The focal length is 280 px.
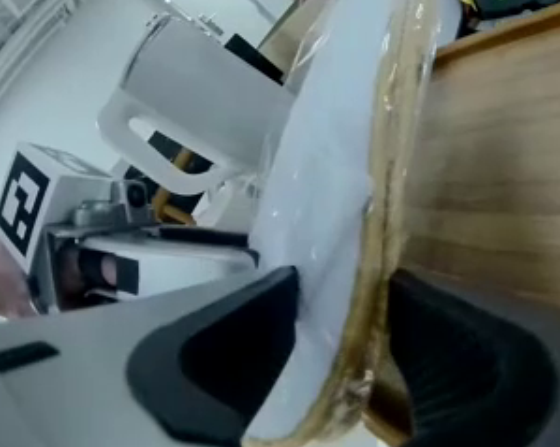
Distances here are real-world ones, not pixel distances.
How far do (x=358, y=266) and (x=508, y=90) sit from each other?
0.553 ft

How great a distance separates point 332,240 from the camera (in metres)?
0.102

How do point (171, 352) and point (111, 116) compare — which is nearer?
point (171, 352)

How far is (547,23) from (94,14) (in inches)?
146.10

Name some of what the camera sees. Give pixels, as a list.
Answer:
- slippers [345, 139]

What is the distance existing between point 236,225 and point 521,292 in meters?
0.274

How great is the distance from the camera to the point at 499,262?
0.408ft

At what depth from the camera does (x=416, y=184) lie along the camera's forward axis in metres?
0.196

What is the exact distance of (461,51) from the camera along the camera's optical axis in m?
0.179

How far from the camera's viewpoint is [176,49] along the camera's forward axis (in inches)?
11.40

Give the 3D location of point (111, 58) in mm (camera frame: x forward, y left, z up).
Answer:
(2517, 1843, 1552)

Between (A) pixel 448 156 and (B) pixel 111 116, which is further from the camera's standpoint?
(B) pixel 111 116

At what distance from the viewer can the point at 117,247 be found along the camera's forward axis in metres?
0.160

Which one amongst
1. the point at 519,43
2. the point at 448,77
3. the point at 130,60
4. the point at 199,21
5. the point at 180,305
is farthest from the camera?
the point at 199,21

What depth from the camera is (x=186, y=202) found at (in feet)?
1.870

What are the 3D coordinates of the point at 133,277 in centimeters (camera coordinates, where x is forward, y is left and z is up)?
(16.0, 8.0, -3.2)

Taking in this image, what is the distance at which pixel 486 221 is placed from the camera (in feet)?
0.449

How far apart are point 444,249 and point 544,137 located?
9.1cm
